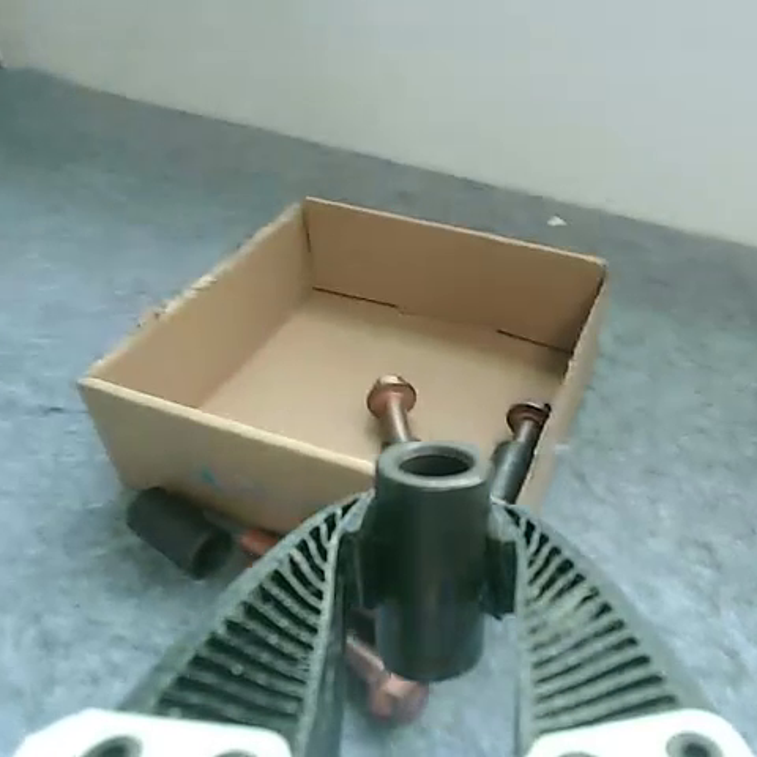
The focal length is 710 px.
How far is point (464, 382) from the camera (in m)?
0.325
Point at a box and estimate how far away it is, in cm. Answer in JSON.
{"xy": [305, 292], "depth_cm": 36.6}
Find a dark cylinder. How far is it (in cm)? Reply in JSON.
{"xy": [428, 513], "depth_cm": 10.3}
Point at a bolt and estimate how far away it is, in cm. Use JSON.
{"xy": [393, 395], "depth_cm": 29.3}
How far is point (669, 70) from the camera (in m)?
0.399
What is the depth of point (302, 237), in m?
0.352
